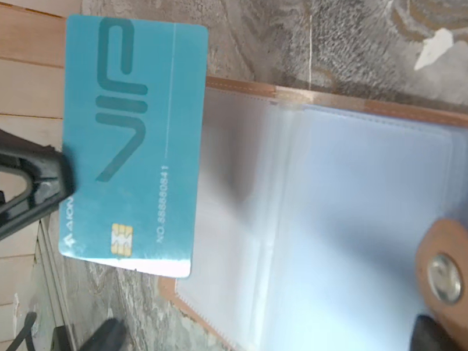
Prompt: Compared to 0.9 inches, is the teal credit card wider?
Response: yes

